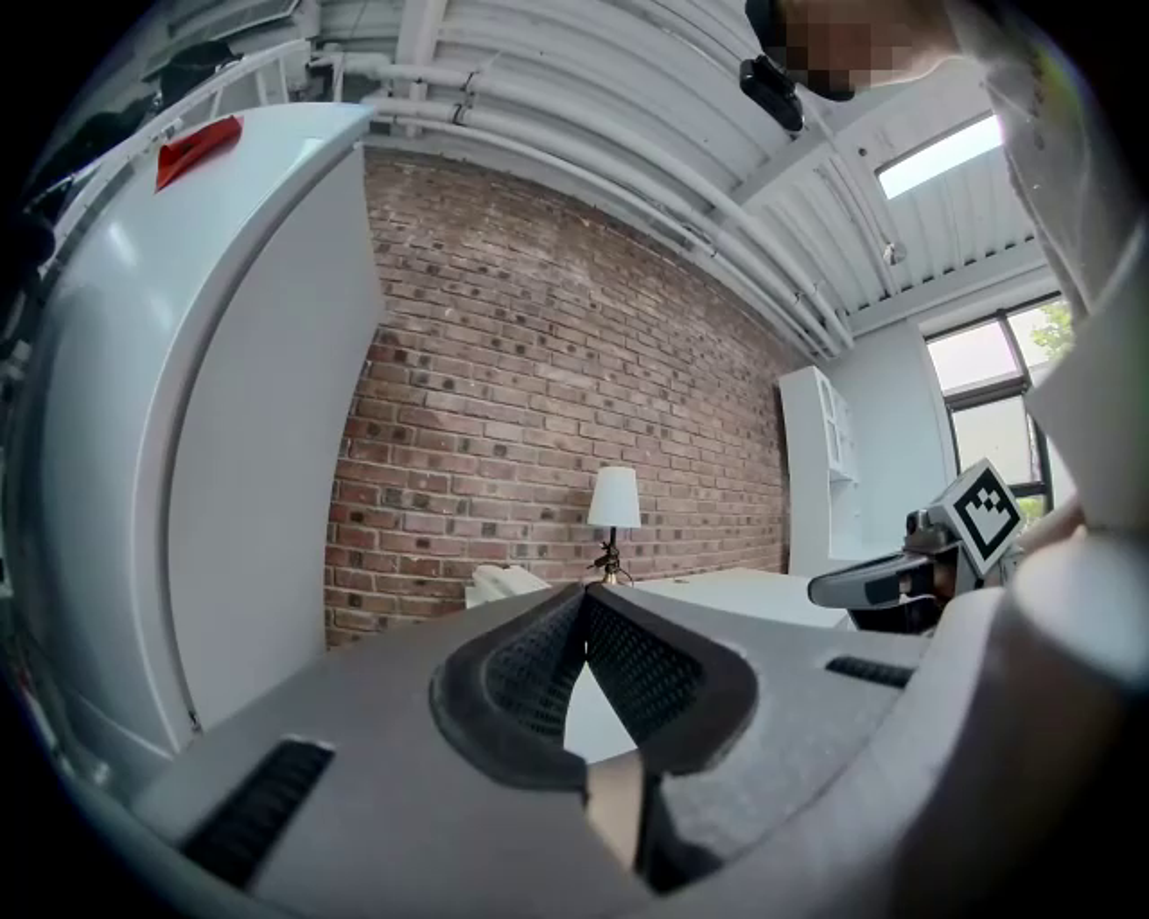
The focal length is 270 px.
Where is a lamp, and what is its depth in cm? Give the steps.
Location: (616, 483)
Endpoints: (591, 525), (640, 525)
Span in the image = 640 − 591 = 49 px
Actual span ≈ 13.8 cm
Distance = focal length × actual span / span in the image = 270 × 13.8 / 49 = 76.0 cm
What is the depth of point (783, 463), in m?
1.501
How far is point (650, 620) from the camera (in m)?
0.071
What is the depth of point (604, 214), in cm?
115.2
